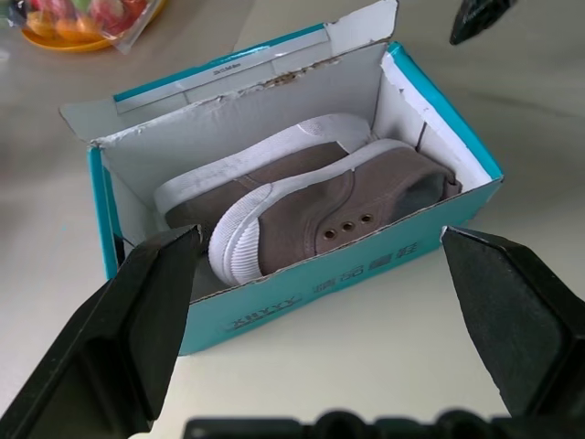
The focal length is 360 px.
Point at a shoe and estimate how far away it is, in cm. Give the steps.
Position in the image: (295, 219)
Edges: (208, 252), (436, 163)
Size in pixels = √((436 − 208)² + (252 − 163)²) = 245 px
True size ≈ 15.1 cm
Distance from the camera = focal length × true size / size in pixels = 360 × 15.1 / 245 = 22.2 cm
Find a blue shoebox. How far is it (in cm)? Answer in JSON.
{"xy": [159, 130], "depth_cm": 24.2}
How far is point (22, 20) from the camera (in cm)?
41.8
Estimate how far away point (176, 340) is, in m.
0.08
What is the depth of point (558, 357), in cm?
6.1
